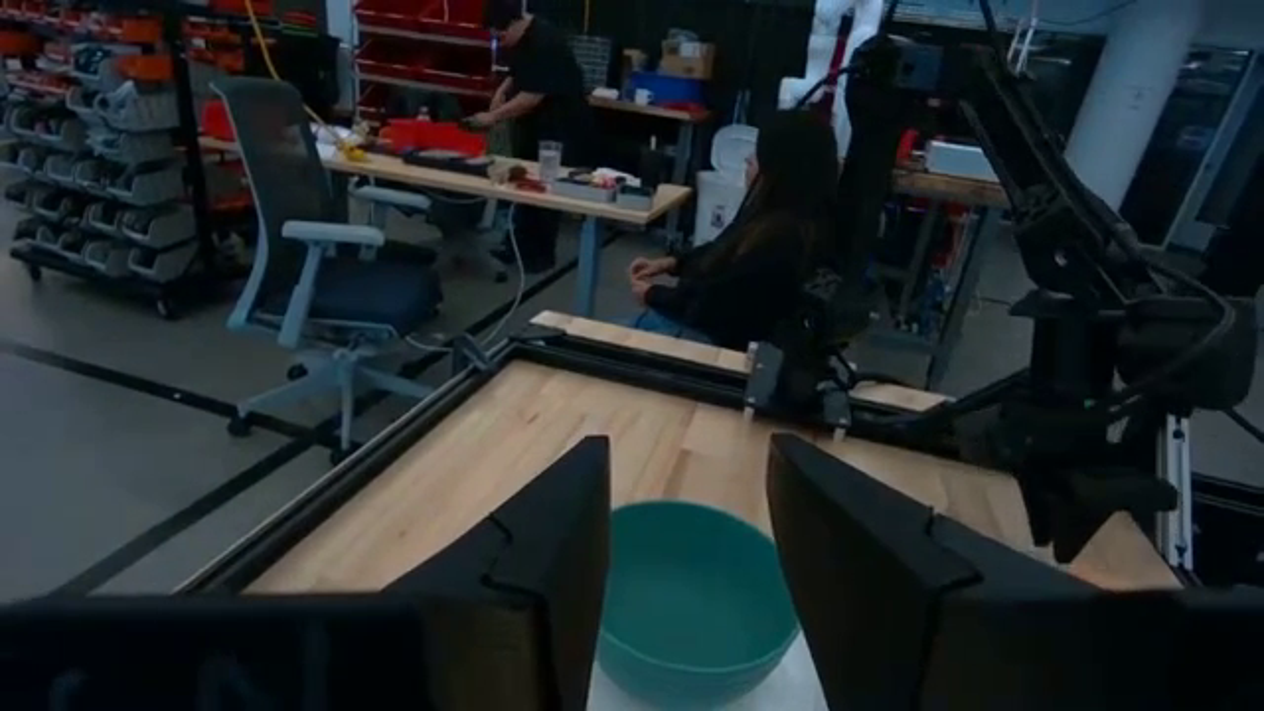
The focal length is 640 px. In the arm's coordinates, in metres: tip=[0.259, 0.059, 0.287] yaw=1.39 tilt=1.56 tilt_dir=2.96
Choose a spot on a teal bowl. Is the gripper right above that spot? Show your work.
Teal bowl: at (700, 625)
Spot straight below the gripper: below the image
Gap right in the image: about 0.072 m
Gap up in the image: about 0.258 m
Image right, in the arm's axes = (cos(yaw), sin(yaw)) = (cos(1.39), sin(1.39)) = (0.180, 0.984)
Image up, in the arm's axes = (-sin(yaw), cos(yaw)) = (-0.984, 0.180)
Move = gap right * image right + gap up * image up = 0.072 * (0.180, 0.984) + 0.258 * (-0.984, 0.180) = (-0.241, 0.117) m
Goal = tip + move = (0.259, 0.059) + (-0.241, 0.117) = (0.018, 0.176) m
Length of the move = sqrt((-0.241)^2 + 0.117^2) = 0.268 m
Lined up (within 0.02 m)? 0.268 >= 0.02, so no
